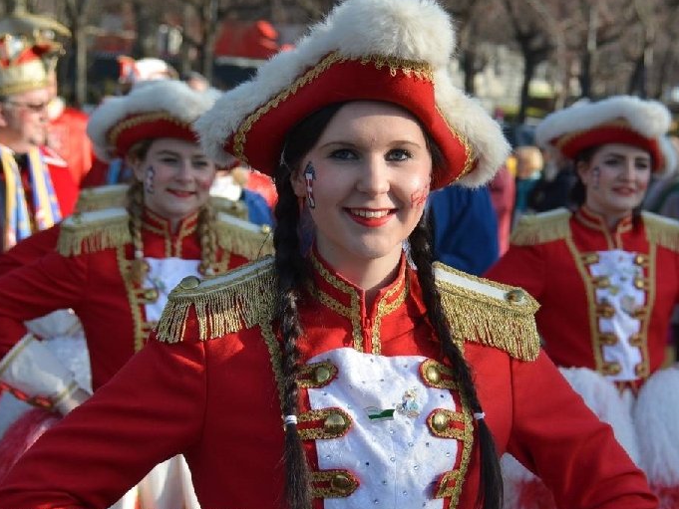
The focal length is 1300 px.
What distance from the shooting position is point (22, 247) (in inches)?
190

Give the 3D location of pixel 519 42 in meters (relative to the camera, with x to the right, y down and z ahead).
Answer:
(4.01, -4.72, 28.82)

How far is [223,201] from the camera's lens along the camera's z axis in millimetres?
4854

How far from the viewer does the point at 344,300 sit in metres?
2.67

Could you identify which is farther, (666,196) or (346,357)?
(666,196)

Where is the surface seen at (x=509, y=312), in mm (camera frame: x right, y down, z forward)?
(355, 121, 2717)

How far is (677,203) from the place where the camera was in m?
9.45

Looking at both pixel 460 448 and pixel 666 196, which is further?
pixel 666 196

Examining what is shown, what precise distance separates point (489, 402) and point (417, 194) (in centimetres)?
44

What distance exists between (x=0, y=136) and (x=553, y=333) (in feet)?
8.59

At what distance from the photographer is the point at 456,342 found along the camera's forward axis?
8.68 feet

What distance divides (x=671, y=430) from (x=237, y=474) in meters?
3.02

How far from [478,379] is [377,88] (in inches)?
24.6

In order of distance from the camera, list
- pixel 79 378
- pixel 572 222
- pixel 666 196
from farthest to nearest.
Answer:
pixel 666 196
pixel 572 222
pixel 79 378

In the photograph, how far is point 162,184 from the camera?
4.51m

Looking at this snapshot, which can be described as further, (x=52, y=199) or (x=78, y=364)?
(x=52, y=199)

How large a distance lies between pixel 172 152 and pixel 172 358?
7.01 ft

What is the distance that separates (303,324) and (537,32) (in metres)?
28.9

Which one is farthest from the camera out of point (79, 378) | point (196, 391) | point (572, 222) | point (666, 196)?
point (666, 196)

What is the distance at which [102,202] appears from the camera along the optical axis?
478 centimetres

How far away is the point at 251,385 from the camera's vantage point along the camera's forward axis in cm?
254

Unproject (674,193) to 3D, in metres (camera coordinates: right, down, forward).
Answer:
(2.51, -0.46, 9.69)

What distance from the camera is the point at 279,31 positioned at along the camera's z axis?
28314mm
